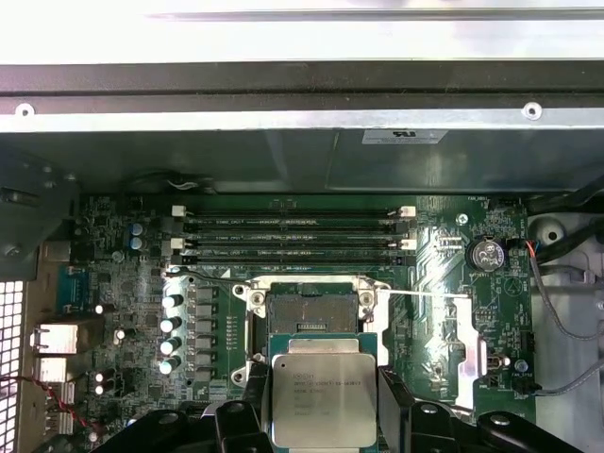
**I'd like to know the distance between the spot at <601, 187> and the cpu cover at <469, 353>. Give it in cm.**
about 10.3 cm

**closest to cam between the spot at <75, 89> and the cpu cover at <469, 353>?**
the spot at <75, 89>

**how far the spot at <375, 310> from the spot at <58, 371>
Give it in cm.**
about 19.2 cm

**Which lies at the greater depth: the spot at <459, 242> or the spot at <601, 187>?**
the spot at <459, 242>

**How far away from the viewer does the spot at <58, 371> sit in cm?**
about 21.6 cm

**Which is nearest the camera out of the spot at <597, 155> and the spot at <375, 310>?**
the spot at <597, 155>

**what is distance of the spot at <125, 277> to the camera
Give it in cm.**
about 24.6 cm

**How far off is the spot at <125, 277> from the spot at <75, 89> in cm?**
about 17.1 cm

